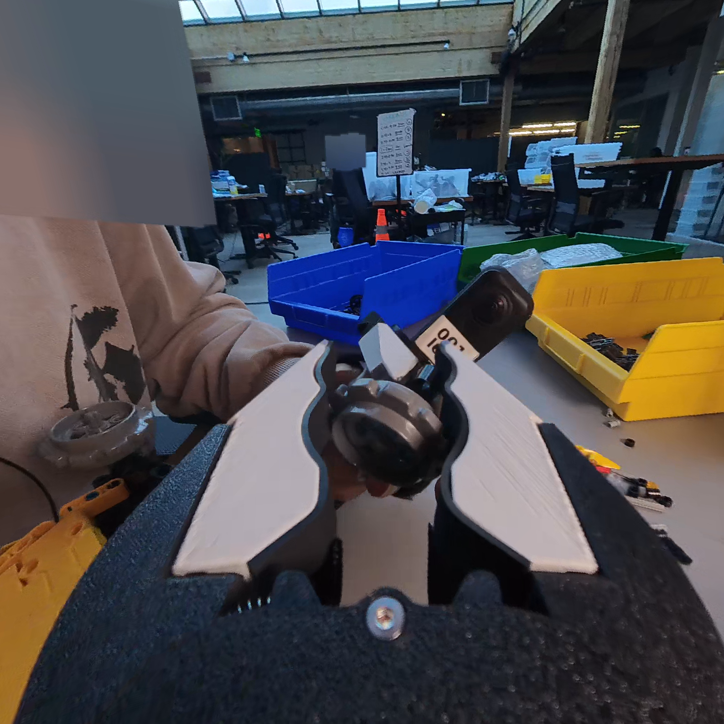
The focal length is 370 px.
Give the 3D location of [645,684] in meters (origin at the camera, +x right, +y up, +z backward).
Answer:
(0.037, -0.042, -0.043)

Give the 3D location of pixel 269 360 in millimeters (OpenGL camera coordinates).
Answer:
(-78, 1, -323)

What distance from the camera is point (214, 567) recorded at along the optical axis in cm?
6.2

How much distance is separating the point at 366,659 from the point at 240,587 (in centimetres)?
2.5

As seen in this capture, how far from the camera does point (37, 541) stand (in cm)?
15.0

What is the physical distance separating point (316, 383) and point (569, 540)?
74mm

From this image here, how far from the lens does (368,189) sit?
9.395ft

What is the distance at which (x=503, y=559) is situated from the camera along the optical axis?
0.06 meters

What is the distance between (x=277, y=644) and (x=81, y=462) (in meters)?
0.15

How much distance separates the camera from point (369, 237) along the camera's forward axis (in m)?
3.12

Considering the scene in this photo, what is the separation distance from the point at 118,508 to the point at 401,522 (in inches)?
6.59

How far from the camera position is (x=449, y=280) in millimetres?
646

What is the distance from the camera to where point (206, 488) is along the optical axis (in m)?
0.08

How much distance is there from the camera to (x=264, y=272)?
14.225 feet

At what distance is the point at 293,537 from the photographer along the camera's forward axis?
0.217 ft

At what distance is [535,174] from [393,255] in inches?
207.97

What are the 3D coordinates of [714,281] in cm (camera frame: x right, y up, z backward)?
(47.5, 10.9, -46.2)

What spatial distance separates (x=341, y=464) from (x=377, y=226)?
2.77 m
